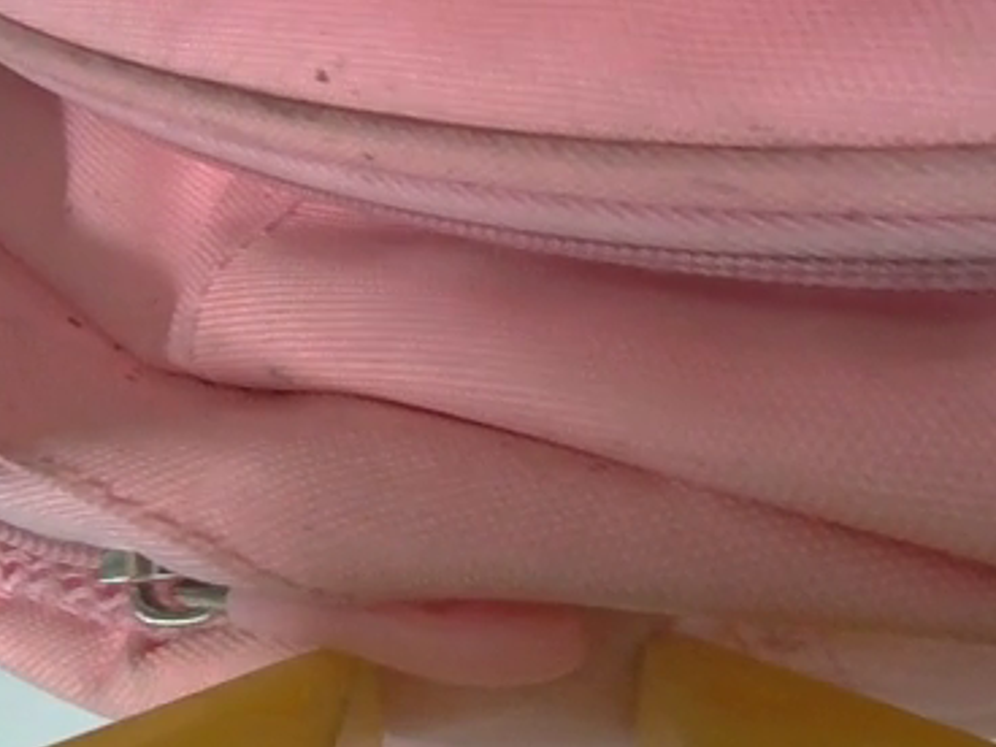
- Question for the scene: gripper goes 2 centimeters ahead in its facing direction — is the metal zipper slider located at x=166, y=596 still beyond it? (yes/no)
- No
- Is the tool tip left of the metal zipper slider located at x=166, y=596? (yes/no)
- No
